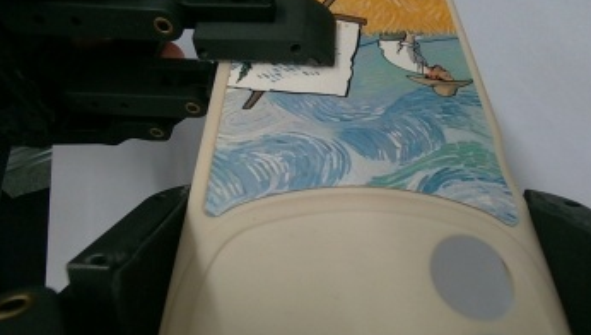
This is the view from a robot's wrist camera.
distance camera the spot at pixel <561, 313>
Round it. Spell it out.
Seven centimetres
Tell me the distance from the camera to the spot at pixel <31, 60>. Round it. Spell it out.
Twelve centimetres
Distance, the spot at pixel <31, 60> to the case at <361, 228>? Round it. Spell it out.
Twelve centimetres
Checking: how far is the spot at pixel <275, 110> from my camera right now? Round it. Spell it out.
Nine centimetres
